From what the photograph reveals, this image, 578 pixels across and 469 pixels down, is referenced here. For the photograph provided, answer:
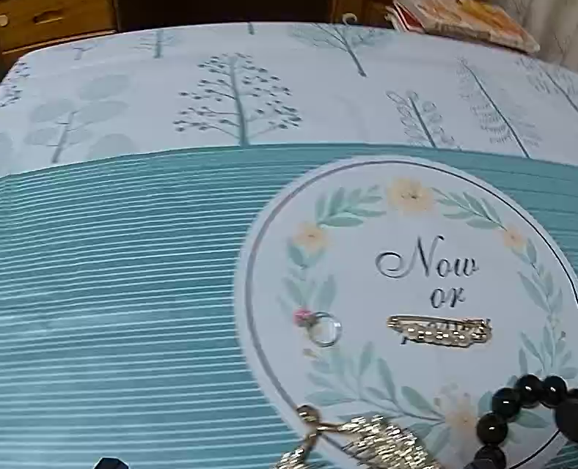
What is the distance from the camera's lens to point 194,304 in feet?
0.698

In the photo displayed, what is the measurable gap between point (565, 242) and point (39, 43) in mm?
1169

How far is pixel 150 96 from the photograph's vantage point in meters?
0.322

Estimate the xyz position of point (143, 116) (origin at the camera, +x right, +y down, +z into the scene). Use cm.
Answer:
(-10.2, -8.8, 30.5)

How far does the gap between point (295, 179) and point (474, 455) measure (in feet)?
0.591

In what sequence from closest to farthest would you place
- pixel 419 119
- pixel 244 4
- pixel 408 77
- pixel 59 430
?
pixel 59 430
pixel 419 119
pixel 408 77
pixel 244 4

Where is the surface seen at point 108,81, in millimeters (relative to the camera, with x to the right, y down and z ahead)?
(-144, -132, 336)

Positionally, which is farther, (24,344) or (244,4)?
(244,4)

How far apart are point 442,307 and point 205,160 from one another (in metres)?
0.164

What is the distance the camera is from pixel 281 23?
1.333 ft

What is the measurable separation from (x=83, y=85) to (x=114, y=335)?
0.238m

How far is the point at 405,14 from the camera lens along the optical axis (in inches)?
30.12

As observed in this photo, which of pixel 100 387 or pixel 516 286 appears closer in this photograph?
pixel 100 387

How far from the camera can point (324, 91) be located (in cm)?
33.3

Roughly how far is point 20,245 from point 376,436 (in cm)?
22.0

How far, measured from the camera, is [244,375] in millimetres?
192

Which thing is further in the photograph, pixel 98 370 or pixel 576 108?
pixel 576 108

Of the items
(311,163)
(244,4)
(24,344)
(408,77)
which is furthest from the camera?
(244,4)

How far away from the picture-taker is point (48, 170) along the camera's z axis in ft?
0.891

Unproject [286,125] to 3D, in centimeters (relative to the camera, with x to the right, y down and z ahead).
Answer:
(-0.2, -7.5, 30.2)

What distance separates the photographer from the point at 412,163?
28.8 cm

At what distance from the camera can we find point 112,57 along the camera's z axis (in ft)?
1.190

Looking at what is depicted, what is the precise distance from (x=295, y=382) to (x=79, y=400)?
0.100 meters
